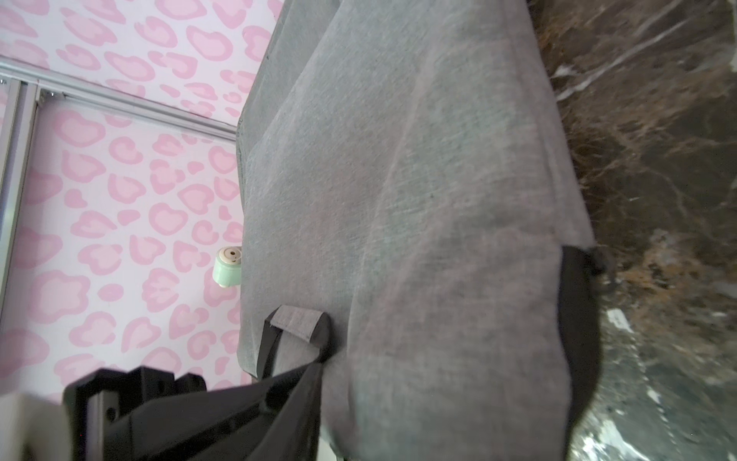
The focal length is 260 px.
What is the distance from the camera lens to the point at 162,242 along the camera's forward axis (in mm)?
593

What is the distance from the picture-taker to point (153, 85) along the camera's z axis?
0.547 meters

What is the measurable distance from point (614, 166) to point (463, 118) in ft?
0.346

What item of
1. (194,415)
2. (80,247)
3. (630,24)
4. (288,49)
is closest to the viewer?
(194,415)

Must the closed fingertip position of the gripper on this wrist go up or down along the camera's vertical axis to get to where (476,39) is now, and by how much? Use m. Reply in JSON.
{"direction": "up", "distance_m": 0.128}

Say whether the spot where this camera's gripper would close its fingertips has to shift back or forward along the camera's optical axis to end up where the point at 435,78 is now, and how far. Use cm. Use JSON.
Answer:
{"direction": "forward", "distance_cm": 2.1}

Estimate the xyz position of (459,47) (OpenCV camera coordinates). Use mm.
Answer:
(41, -76, 114)

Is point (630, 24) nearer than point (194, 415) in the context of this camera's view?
No

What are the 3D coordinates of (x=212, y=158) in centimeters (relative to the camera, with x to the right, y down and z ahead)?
(-40.7, -18.1, 68.5)

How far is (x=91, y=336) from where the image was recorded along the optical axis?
19.72 inches

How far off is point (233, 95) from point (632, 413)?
0.740 metres

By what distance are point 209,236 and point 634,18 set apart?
754 mm

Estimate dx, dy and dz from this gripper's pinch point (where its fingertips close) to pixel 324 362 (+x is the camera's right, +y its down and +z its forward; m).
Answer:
(-0.023, 0.017, 0.047)

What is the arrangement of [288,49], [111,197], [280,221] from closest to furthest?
[280,221], [288,49], [111,197]

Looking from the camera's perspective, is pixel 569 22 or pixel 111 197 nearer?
pixel 569 22

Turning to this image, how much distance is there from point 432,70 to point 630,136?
11.3 cm

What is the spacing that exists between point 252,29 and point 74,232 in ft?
1.662

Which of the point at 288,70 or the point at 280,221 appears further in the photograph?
the point at 288,70

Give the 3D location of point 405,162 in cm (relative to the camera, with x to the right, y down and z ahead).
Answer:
(1.8, -2.8, 11.4)

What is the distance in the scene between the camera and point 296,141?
0.235 meters

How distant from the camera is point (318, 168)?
20.0 centimetres

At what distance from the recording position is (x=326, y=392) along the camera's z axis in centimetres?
12.8

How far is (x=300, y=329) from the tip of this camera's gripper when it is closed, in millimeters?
74

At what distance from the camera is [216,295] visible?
64.1 cm

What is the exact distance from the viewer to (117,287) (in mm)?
535

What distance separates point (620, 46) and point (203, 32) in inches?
22.51

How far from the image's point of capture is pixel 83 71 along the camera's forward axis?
1.653ft
